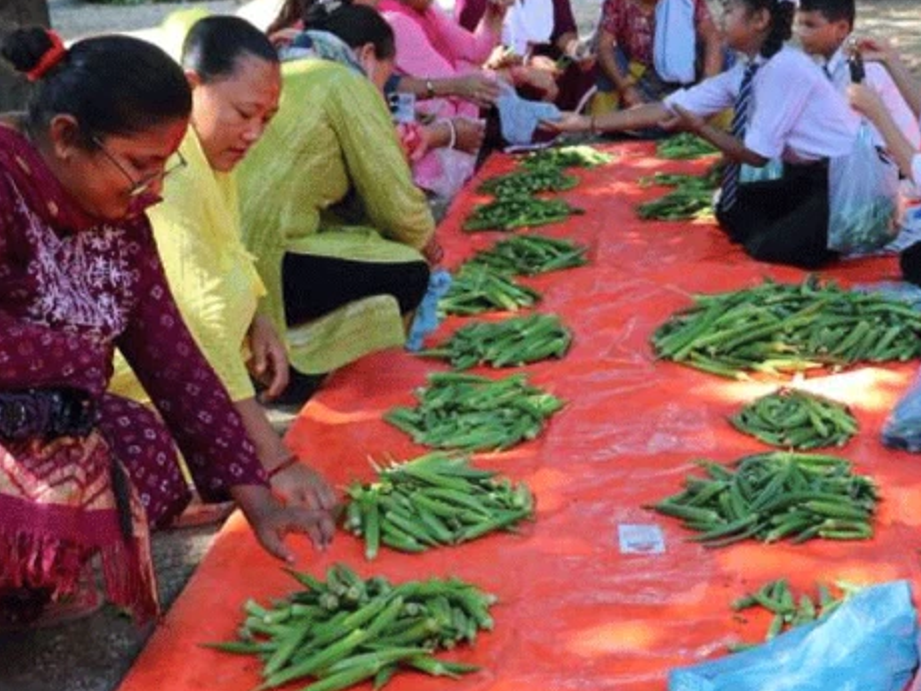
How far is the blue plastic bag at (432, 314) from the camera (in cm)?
528.3
